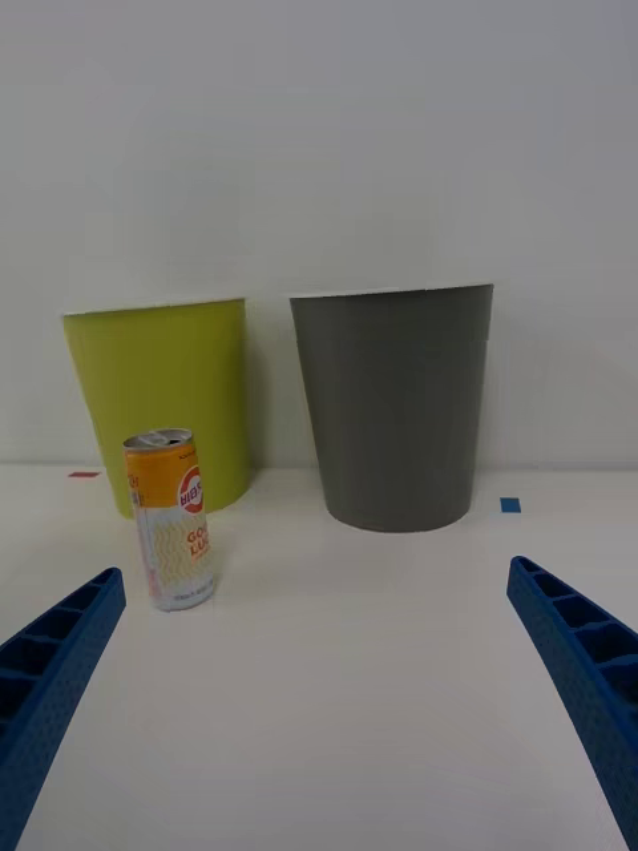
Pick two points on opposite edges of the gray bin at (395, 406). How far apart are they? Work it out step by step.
Physical size ≈ 16.4 cm
Edge pixels: (311, 417), (480, 405)
Apparent size = √((480 - 311)² + (417 - 405)²) = 169 px
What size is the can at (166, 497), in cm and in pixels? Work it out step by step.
Physical size ≈ 13.7 cm
Edge pixels: (156, 432), (185, 607)
Apparent size = √((185 - 156)² + (607 - 432)²) = 177 px
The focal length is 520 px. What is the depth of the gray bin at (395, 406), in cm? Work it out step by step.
Depth = focal length · physical size / apparent size = 520 · 16.4 / 169 = 50.5 cm
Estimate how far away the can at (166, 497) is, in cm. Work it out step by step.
Depth = focal length · physical size / apparent size = 520 · 13.7 / 177 = 40.2 cm
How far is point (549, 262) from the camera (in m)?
0.568
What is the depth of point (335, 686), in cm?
31.7
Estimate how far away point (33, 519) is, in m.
0.592
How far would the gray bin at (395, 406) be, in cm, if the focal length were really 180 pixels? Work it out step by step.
Depth = focal length · physical size / apparent size = 180 · 16.4 / 169 = 17.5 cm
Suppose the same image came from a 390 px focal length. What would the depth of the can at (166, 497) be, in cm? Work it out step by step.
Depth = focal length · physical size / apparent size = 390 · 13.7 / 177 = 30.2 cm
